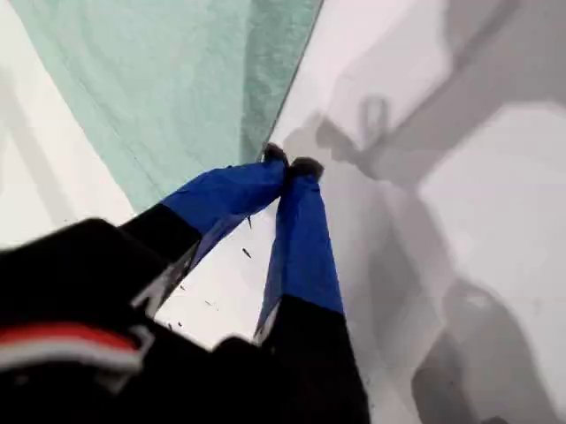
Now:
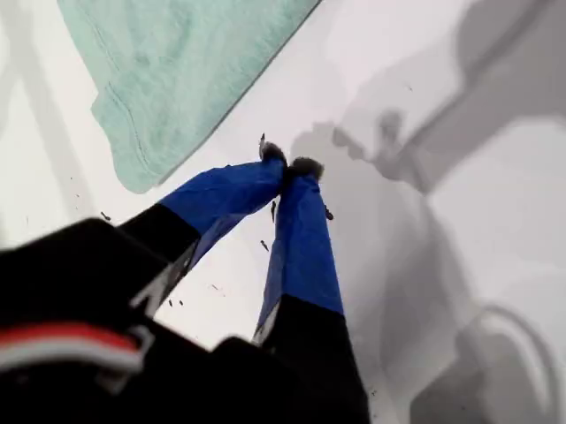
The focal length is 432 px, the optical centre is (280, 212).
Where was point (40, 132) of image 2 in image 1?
[31, 182]
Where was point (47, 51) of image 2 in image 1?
[29, 104]
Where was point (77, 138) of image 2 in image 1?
[64, 180]
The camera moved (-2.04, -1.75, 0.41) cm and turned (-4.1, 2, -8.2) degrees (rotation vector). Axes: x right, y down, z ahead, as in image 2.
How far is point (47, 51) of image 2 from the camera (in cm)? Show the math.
In image 1: (29, 104)
Lens distortion: small
With the camera's turn undone = (29, 104) rotated by (4.1, -2, 8.2) degrees = (23, 30)
Disparity in x = 23 - 47 = -24 px
Pixels from centre = 23 - 280 = -257 px
Depth = (focal length · move right - pixels from centre · move ahead) / disparity = (432 · (-2.04) - (-257) · 0.41) / (-24) = (-881.28 - (-105.37)) / (-24) = -775.91 / (-24) = 32.3 cm
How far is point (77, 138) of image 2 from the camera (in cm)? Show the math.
In image 1: (64, 180)
Lens distortion: small
With the camera's turn undone = (64, 180) rotated by (4.1, -2, 8.2) degrees = (52, 115)
Disparity in x = 52 - 77 = -25 px
Pixels from centre = 52 - 280 = -228 px
Depth = (focal length · move right - pixels from centre · move ahead) / disparity = (432 · (-2.04) - (-228) · 0.41) / (-25) = (-881.28 - (-93.48)) / (-25) = -787.8 / (-25) = 31.5 cm
